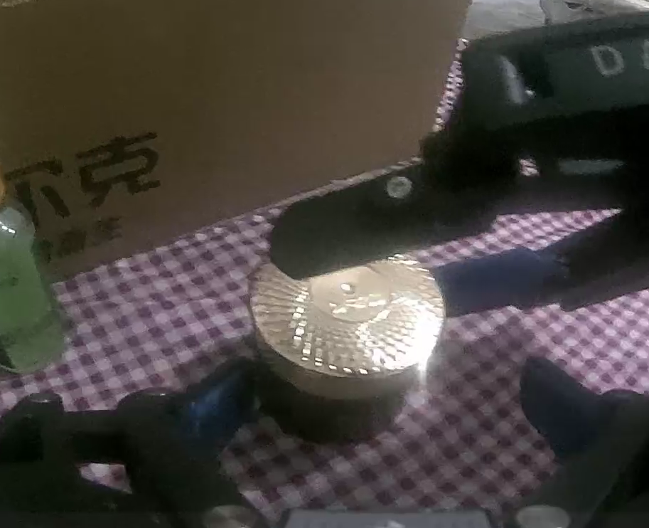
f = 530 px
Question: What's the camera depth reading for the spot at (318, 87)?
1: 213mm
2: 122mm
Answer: 1

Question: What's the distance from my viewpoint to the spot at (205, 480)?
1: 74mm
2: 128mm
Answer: 1

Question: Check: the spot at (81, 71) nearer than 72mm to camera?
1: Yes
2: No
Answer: 2

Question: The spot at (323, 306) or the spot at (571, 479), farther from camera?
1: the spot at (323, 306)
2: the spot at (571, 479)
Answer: 1

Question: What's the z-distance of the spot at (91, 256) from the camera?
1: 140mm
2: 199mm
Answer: 2

